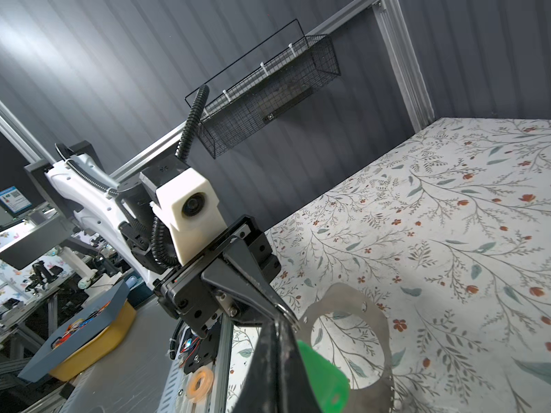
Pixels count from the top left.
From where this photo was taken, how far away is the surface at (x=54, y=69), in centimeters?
60.9 cm
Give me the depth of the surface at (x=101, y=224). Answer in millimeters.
442 mm
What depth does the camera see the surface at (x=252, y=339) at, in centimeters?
41.5 cm
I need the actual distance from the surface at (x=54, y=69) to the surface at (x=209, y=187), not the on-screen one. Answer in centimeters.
77.1 cm
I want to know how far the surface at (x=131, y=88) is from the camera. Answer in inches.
25.2 in
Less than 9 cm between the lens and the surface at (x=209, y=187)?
no
